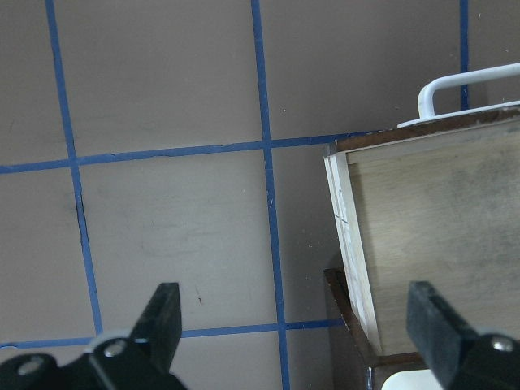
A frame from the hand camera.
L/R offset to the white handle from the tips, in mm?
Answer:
168 mm to the right, roughly.
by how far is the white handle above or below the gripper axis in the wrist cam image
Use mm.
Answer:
About 103 mm up.
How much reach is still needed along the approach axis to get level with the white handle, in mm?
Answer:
177 mm more.
